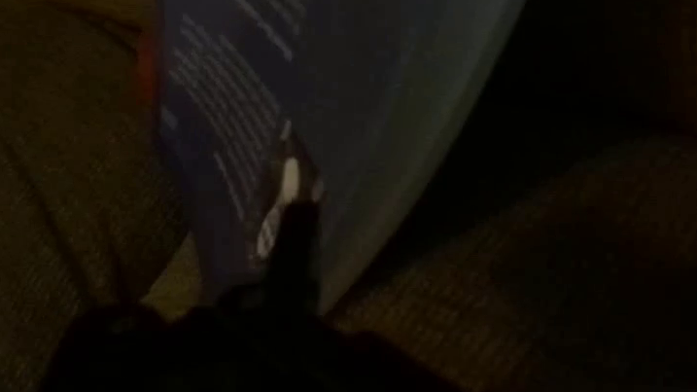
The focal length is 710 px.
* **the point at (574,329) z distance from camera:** 17.6 cm
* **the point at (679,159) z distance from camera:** 19.9 cm
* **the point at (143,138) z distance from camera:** 37.1 cm
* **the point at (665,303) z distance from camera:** 17.2 cm
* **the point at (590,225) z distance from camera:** 19.4 cm
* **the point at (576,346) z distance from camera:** 17.3 cm
